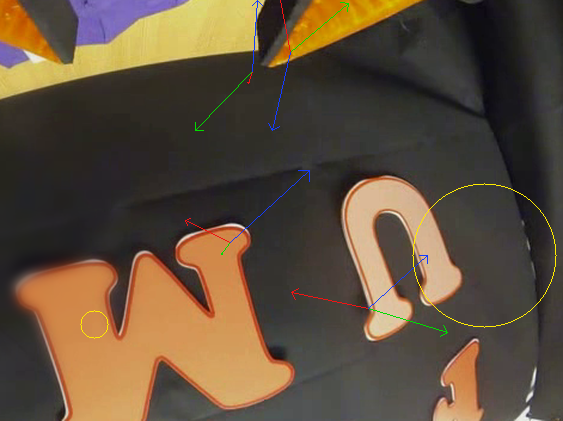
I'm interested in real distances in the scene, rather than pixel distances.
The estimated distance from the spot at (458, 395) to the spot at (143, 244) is 80 centimeters.
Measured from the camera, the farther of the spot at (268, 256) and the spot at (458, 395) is the spot at (458, 395).
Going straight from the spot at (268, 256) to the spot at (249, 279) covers 6 centimeters.
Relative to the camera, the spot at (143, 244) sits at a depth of 56 centimeters.
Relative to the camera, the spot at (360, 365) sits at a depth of 65 centimeters.
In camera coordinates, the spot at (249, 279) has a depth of 61 centimeters.
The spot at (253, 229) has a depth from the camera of 63 centimeters.
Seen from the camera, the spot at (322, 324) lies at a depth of 63 centimeters.
